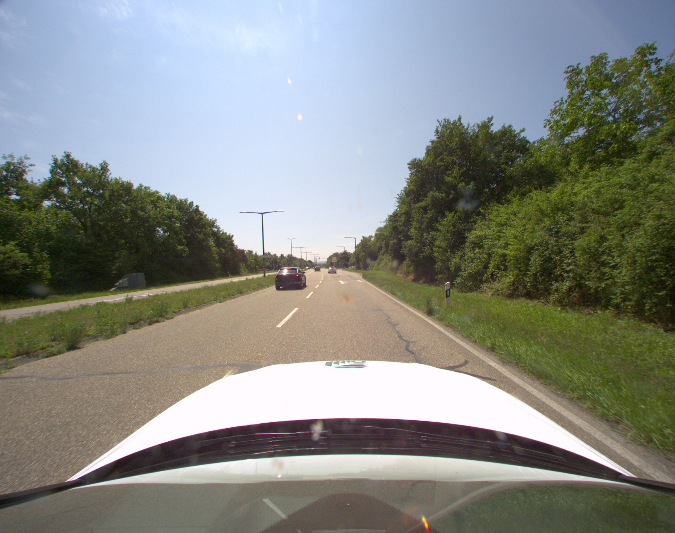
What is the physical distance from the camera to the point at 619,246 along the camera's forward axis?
6397 millimetres

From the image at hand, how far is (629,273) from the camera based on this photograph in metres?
5.88

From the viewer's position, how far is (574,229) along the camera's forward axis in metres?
8.37

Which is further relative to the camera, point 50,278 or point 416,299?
point 50,278

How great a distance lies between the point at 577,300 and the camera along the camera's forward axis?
7744 mm

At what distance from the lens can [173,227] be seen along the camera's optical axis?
3391 cm

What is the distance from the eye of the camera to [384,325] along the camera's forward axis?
251 inches

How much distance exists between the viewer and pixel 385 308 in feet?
29.0

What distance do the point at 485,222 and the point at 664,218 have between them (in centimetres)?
1042

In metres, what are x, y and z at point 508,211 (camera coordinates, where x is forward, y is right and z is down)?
(13.11, 8.62, -2.72)

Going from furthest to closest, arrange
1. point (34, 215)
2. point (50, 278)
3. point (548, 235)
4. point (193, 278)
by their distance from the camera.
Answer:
point (193, 278), point (34, 215), point (50, 278), point (548, 235)

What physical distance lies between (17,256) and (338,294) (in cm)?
2198

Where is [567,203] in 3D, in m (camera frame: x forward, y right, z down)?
(9.61, 8.58, -2.31)

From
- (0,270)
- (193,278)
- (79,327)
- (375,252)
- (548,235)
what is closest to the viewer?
(79,327)

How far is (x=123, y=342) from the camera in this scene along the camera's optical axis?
540 cm

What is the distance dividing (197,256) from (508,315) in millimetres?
43001

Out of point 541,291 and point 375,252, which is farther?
point 375,252

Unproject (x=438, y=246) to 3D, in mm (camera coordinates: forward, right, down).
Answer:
(17397, 6618, -1281)

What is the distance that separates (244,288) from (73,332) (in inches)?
422

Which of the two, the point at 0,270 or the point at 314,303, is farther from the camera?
the point at 0,270

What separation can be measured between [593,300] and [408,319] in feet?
18.6

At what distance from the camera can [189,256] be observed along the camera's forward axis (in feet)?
144

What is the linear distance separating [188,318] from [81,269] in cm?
2265
